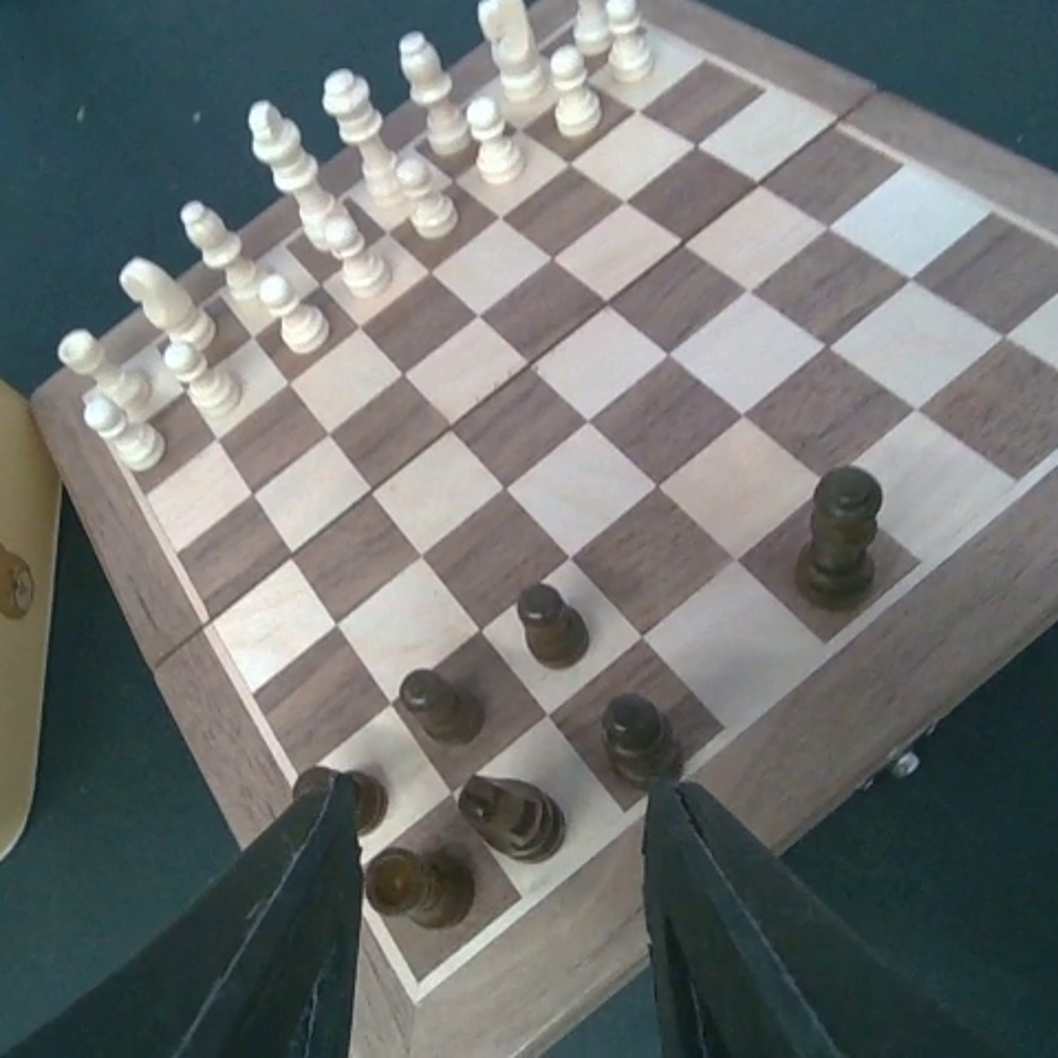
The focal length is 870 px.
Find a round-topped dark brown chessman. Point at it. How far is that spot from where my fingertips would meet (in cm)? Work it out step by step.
Where the fingertips would meet: pixel (501, 831), depth: about 9.6 cm
Round-topped dark brown chessman: pixel (556, 633), depth: about 20.4 cm
Ahead = object depth - fingertip depth = 20.4 - 9.6 = 10.8 cm
Right of the fingertips: about 1.6 cm
Down from the fingertips: about -0.9 cm
Distance = sqrt(ahead^2 + right^2 + down^2) = sqrt(10.8^2 + 1.6^2 + (-0.9)^2) = 11.0 cm
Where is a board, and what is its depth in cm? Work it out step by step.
Location: (732, 296)
Edge pixels: (210, 786), (983, 143)
Size in the image = sqrt((983 - 210)^2 + (786 - 143)^2) = 1005 px
Physical size: about 28.5 cm
Distance = focal length * physical size / size in the image = 870 * 28.5 / 1005 = 24.7 cm
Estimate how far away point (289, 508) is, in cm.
26.7
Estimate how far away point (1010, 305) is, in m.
0.224
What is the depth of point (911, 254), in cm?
24.0
